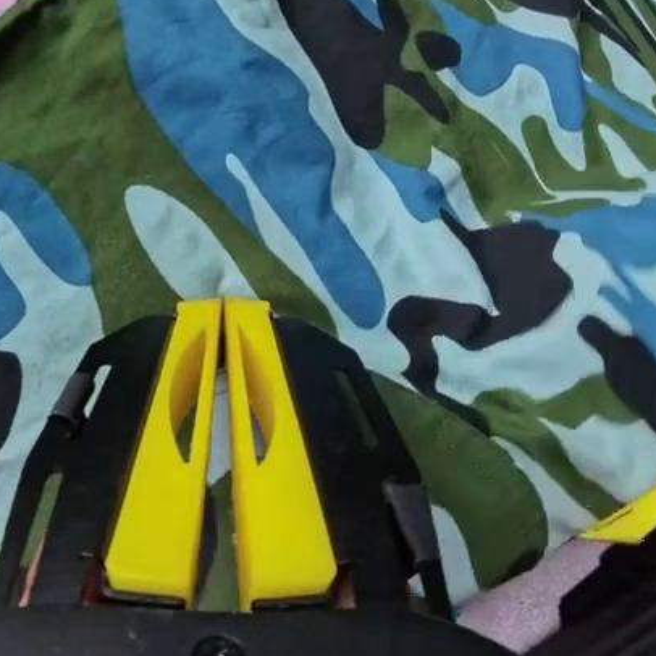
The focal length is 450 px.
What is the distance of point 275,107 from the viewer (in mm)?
200

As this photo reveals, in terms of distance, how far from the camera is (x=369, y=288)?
205 mm

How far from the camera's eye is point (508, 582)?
24.4cm

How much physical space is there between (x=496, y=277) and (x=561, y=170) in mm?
81

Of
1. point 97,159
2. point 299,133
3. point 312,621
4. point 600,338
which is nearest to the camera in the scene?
point 312,621

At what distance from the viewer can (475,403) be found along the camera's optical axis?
0.701 ft

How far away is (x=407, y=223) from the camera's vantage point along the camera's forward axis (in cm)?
21.2

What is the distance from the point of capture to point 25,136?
0.517 ft

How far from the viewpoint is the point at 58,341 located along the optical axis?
0.165 metres

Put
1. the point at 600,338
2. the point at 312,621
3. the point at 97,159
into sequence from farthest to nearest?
1. the point at 600,338
2. the point at 97,159
3. the point at 312,621

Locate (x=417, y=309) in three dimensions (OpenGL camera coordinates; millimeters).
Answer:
(41, 8, -209)

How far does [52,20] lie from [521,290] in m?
0.260

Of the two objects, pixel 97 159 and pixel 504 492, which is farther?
pixel 504 492

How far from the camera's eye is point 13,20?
14.2 centimetres

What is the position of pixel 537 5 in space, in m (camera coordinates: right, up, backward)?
(0.158, 0.211, -0.254)

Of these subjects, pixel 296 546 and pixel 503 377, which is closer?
pixel 296 546

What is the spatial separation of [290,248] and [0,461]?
16.0cm

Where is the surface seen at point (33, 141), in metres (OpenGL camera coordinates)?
(-0.125, 0.084, -0.159)

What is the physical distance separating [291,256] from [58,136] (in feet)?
0.388

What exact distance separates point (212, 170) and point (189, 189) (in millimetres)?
14

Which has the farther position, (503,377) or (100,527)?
(503,377)

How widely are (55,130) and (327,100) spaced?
0.424ft

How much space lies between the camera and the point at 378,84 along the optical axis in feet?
0.703
